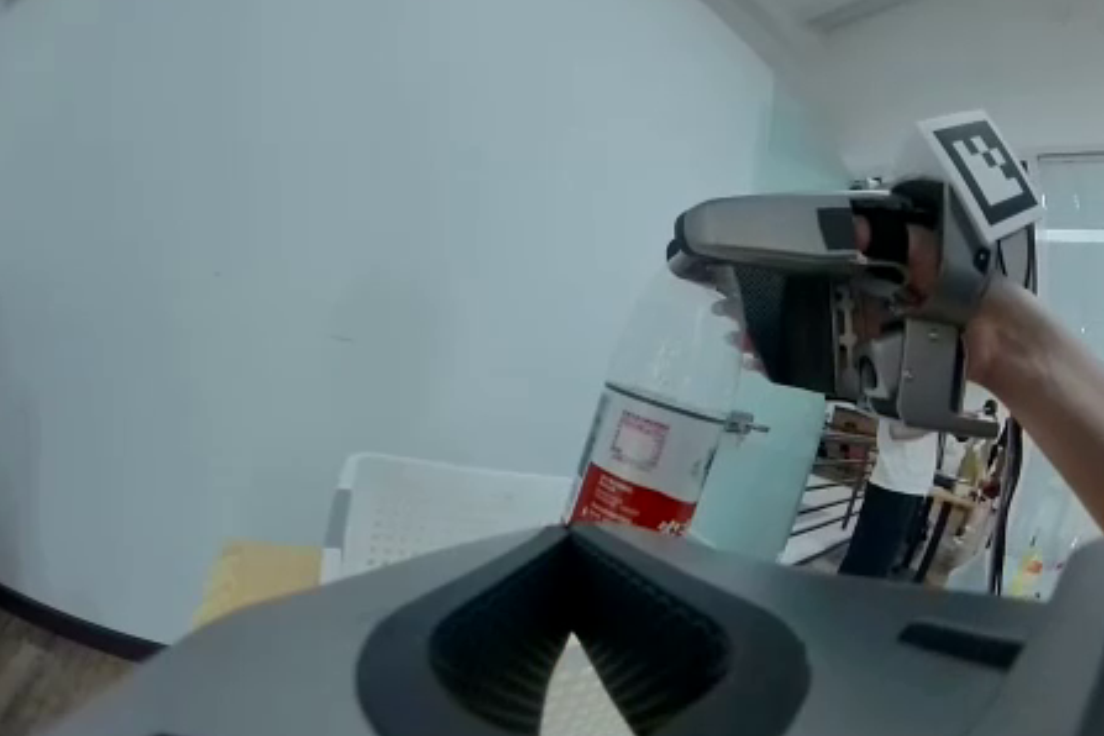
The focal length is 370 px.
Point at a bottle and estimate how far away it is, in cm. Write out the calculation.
Location: (670, 388)
Edges: (605, 381), (725, 419)
Span in pixels = √((725 - 605)² + (419 - 381)²) = 126 px
Physical span ≈ 5.5 cm
Distance = focal length · physical span / span in pixels = 370 · 5.5 / 126 = 16.2 cm
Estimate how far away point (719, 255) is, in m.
0.155
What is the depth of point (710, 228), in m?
0.154
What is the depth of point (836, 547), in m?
2.312
